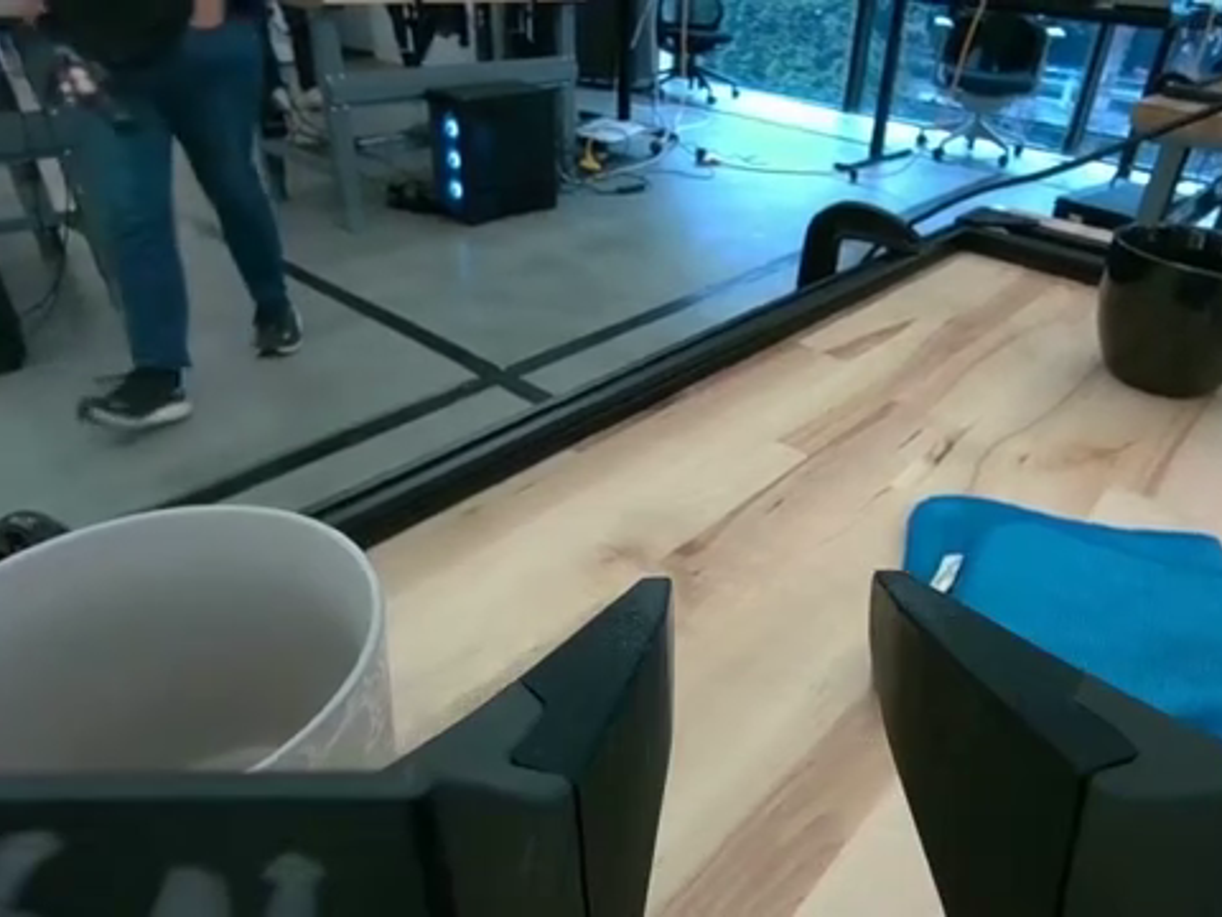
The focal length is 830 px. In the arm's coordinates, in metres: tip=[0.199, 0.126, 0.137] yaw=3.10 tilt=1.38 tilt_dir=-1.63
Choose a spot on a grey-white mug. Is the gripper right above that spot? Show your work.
Grey-white mug: at (126, 666)
Where the gripper would land: below the picture
Error right in the picture ≈ -0.157 m
Error up in the picture ≈ 0.078 m
Picture right, in the arm's axes = (cos(yaw), sin(yaw)) = (cos(3.10), sin(3.10)) = (-0.999, 0.042)
Picture up, in the arm's axes = (-sin(yaw), cos(yaw)) = (-0.042, -0.999)
Move = error right × picture right + error up × picture up = -0.157 × (-0.999, 0.042) + 0.078 × (-0.042, -0.999) = (0.154, -0.085) m
New position = tip + move = (0.199, 0.126) + (0.154, -0.085) = (0.353, 0.041) m
Distance to move = √(0.154² + (-0.085)²) = 0.176 m
Lined up (within 0.02 m)? 0.176 ≥ 0.02, so no
